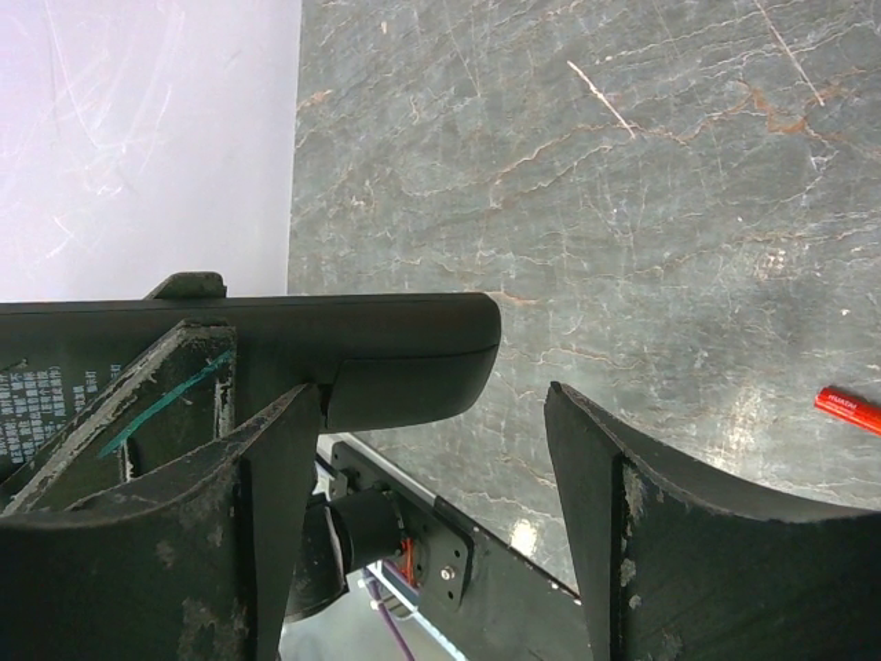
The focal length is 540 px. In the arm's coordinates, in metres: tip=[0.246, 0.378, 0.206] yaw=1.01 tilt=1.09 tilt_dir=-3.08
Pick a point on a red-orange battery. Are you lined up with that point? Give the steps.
Red-orange battery: at (836, 402)
Spot straight below the gripper: (710, 345)
Error right in the picture ≈ 0.057 m
Error up in the picture ≈ -0.022 m
Picture right, in the arm's axes = (cos(yaw), sin(yaw)) = (cos(1.01), sin(1.01)) = (0.532, 0.847)
Picture up, in the arm's axes = (-sin(yaw), cos(yaw)) = (-0.847, 0.532)
Move = error right · picture right + error up · picture up = 0.057 · (0.532, 0.847) + (-0.022) · (-0.847, 0.532) = (0.049, 0.037) m
Target = tip + move = (0.246, 0.378) + (0.049, 0.037) = (0.295, 0.415) m
Length of the move = √(0.049² + 0.037²) = 0.061 m
Lined up (within 0.02 m)? 0.061 ≥ 0.02, so no
